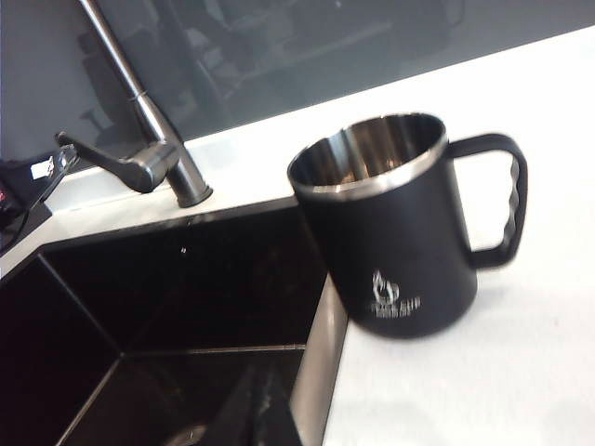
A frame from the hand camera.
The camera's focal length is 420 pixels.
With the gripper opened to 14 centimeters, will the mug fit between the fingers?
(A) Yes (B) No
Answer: (A)
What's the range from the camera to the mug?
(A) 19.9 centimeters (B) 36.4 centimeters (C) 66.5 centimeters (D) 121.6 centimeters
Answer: (A)
